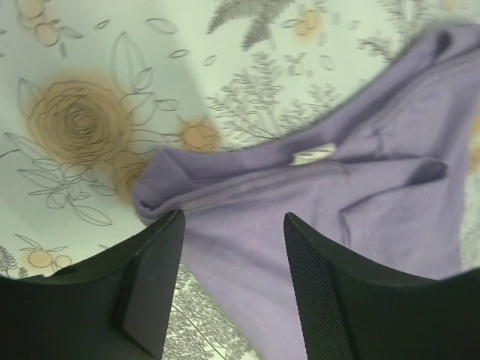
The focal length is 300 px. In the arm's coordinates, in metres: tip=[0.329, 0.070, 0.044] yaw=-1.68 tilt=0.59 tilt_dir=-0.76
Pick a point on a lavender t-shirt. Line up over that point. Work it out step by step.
Lavender t-shirt: pixel (384, 196)
Where the gripper would land: (216, 198)
Error right in the image: about 0.128 m
Error up in the image: about -0.020 m
Image right, in the arm's axes = (cos(yaw), sin(yaw)) = (cos(-1.68), sin(-1.68)) = (-0.109, -0.994)
Image up, in the arm's axes = (-sin(yaw), cos(yaw)) = (0.994, -0.109)
Move = error right * image right + error up * image up = 0.128 * (-0.109, -0.994) + (-0.020) * (0.994, -0.109) = (-0.034, -0.125) m
New position = tip + move = (0.329, 0.070) + (-0.034, -0.125) = (0.295, -0.055) m
Length of the move = sqrt((-0.034)^2 + (-0.125)^2) = 0.130 m
Lined up already (within 0.02 m)? 0.130 >= 0.02, so no
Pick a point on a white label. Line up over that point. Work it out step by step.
White label: pixel (316, 154)
Where the gripper would land: (216, 198)
Error right in the image: about 0.064 m
Error up in the image: about 0.019 m
Image right, in the arm's axes = (cos(yaw), sin(yaw)) = (cos(-1.68), sin(-1.68)) = (-0.109, -0.994)
Image up, in the arm's axes = (-sin(yaw), cos(yaw)) = (0.994, -0.109)
Move = error right * image right + error up * image up = 0.064 * (-0.109, -0.994) + 0.019 * (0.994, -0.109) = (0.012, -0.066) m
New position = tip + move = (0.329, 0.070) + (0.012, -0.066) = (0.341, 0.004) m
Length of the move = sqrt(0.012^2 + (-0.066)^2) = 0.067 m
Lined up already (within 0.02 m)? 0.067 >= 0.02, so no
